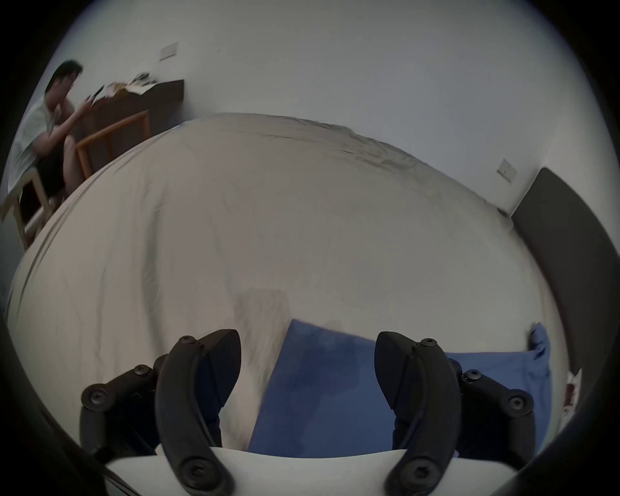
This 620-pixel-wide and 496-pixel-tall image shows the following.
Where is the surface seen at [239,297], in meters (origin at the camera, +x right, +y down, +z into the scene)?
(-0.070, 0.048, 0.168)

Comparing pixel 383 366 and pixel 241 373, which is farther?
pixel 241 373

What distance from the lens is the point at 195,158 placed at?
0.35 metres

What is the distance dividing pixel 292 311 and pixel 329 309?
3.7 centimetres

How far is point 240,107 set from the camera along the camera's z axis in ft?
2.44

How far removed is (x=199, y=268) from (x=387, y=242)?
0.26 m

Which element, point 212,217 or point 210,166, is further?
point 210,166

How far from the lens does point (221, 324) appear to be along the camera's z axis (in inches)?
5.76

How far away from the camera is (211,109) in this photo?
75.9 cm

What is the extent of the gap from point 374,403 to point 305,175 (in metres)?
0.38

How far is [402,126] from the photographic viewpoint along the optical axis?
67.8cm

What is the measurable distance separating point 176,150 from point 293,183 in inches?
14.66

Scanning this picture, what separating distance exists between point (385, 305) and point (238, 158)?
1.339 feet

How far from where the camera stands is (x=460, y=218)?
16.45 inches

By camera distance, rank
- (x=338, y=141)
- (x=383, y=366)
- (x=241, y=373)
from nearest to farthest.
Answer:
(x=383, y=366), (x=241, y=373), (x=338, y=141)

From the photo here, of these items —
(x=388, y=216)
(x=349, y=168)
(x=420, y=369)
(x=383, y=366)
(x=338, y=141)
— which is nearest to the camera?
(x=420, y=369)

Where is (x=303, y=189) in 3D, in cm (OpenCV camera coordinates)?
(-1.2, -10.9, 32.2)

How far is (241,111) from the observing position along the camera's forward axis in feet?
2.50

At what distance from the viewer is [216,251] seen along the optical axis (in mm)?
198

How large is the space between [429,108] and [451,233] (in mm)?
701

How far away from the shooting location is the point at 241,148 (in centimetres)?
41.3

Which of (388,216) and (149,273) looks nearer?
(149,273)

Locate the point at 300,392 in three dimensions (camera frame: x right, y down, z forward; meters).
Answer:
(-0.008, 0.118, 0.122)
